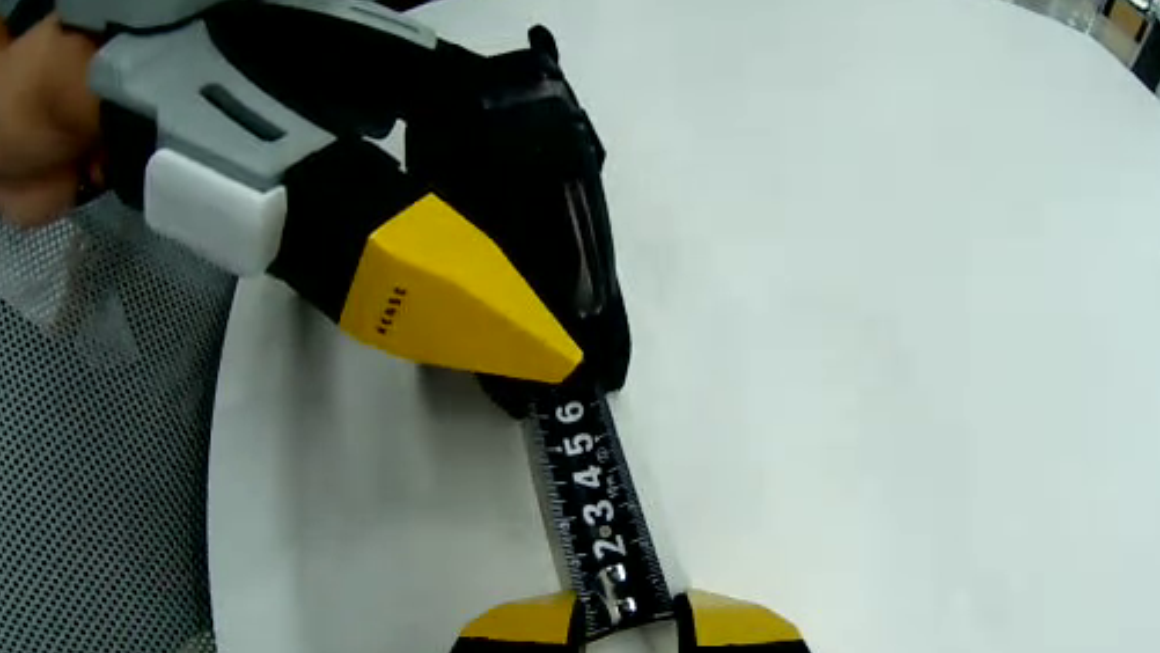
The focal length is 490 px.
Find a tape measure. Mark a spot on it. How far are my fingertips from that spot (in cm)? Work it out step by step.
Where the fingertips would meet: pixel (635, 591), depth ≈ 12.5 cm
Tape measure: pixel (582, 475), depth ≈ 12.7 cm
Forward = object depth - fingertip depth = 12.7 - 12.5 = 0.2 cm
Right of the fingertips ≈ -1.4 cm
Down from the fingertips ≈ -3.3 cm
Total distance = √(forward² + right² + down²) = √(0.2² + (-1.4)² + (-3.3)²) = 3.6 cm
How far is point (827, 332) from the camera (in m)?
0.16
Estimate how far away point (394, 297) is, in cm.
8.7
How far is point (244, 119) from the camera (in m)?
0.07
